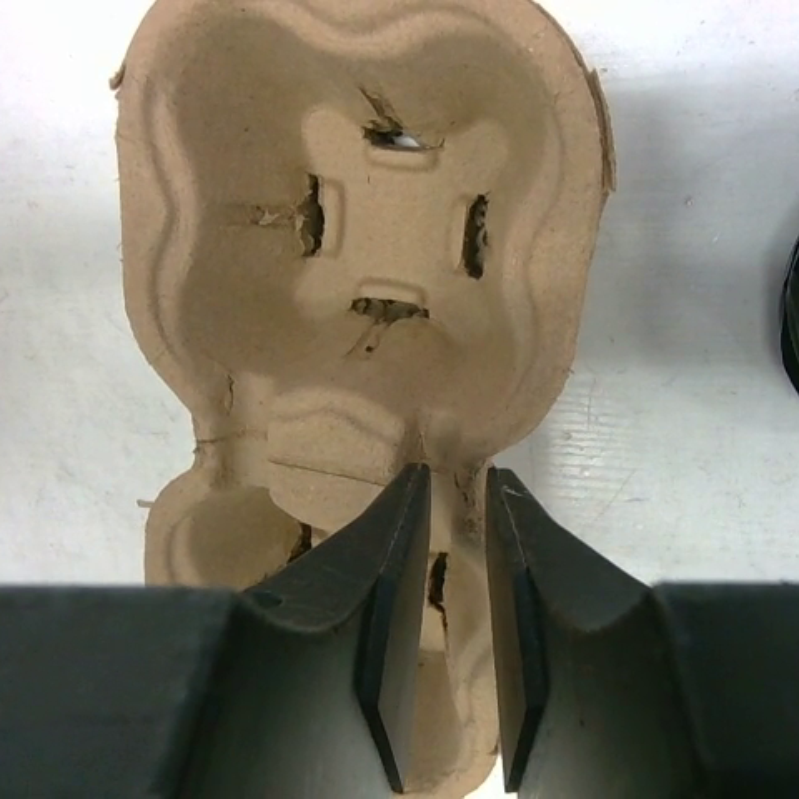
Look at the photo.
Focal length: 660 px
For the fingers to line up with the tan moulded-pulp two-cup carrier at (365, 183), the hand should shift one inch left.
The distance from the camera to the tan moulded-pulp two-cup carrier at (365, 183) is seven inches.
